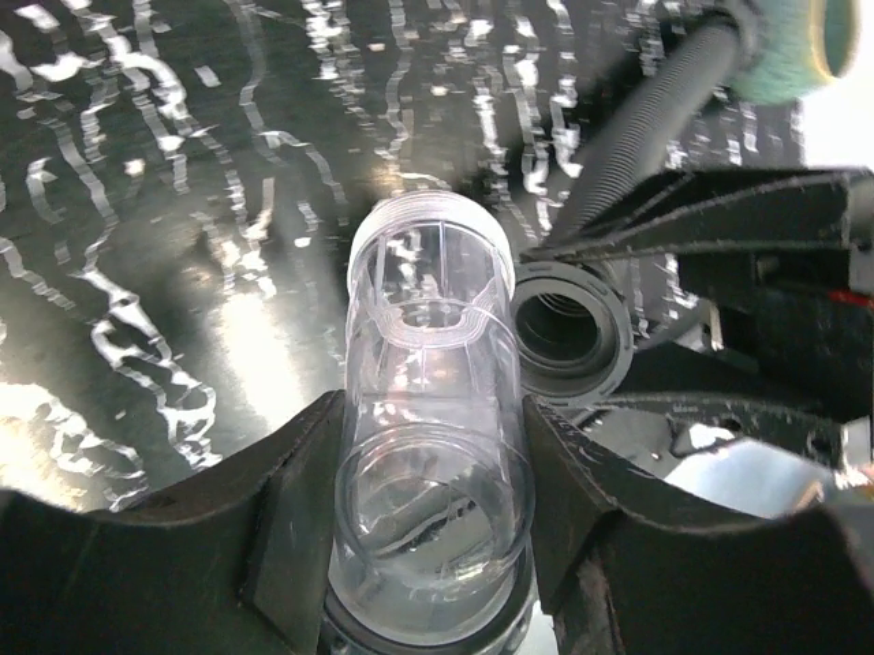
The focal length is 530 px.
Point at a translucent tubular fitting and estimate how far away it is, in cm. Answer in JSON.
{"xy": [434, 487], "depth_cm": 11.0}
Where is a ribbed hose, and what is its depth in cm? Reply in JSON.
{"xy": [626, 153], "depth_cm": 31.8}
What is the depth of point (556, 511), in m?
0.094
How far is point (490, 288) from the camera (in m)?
0.151
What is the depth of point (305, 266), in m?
0.311
